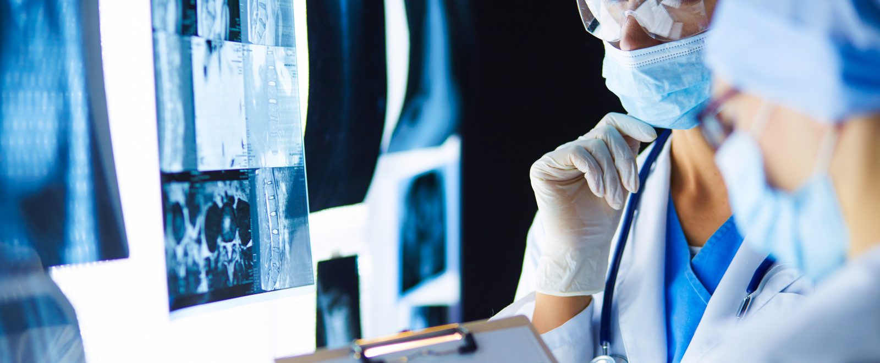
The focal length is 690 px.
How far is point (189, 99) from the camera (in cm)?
77.4
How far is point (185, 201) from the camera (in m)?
0.78
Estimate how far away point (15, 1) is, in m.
0.66
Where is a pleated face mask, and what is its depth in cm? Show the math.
Position in the image: (786, 212)
Edges: (722, 144), (840, 264)
Apparent size = sqrt((840 - 722)^2 + (264 - 144)^2) = 168 px
True size: about 13.5 cm
Depth = focal length * true size / apparent size = 690 * 13.5 / 168 = 55.4 cm
